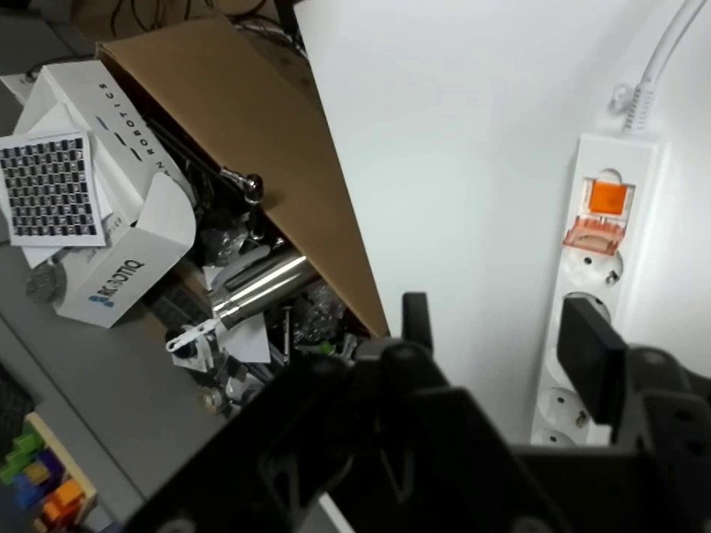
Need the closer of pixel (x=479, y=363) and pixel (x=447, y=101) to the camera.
Pixel (x=447, y=101).

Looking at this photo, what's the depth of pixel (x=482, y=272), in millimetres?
Roughly 462 mm.

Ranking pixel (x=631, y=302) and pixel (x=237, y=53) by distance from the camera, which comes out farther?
Pixel (x=237, y=53).

